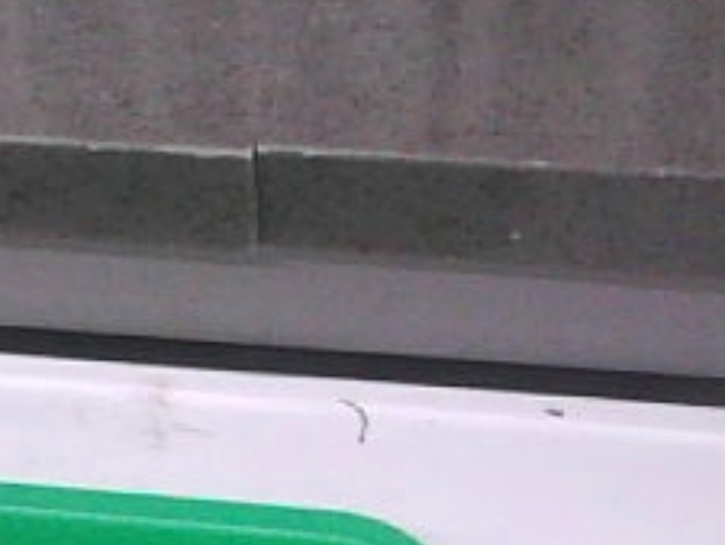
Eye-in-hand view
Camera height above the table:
0.33 m.
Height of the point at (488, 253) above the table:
0.06 m.
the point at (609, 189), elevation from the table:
0.09 m.
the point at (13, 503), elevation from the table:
0.03 m.
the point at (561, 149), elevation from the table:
0.09 m.
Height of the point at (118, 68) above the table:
0.09 m.
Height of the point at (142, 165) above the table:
0.09 m.
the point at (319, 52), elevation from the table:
0.09 m.
